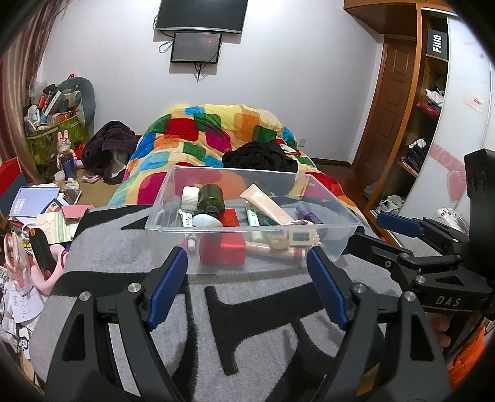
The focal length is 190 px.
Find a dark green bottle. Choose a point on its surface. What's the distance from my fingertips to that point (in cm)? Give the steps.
Where the fingertips would meet: at (247, 250), depth ≈ 13.1 cm
Dark green bottle: at (210, 194), depth ≈ 26.6 cm
Forward = object depth - fingertip depth = 26.6 - 13.1 = 13.5 cm
Right of the fingertips ≈ -5.2 cm
Down from the fingertips ≈ -4.3 cm
Total distance = √(forward² + right² + down²) = √(13.5² + (-5.2)² + (-4.3)²) = 15.1 cm
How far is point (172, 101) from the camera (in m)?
1.358
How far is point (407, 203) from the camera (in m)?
0.975
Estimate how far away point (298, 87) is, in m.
1.518
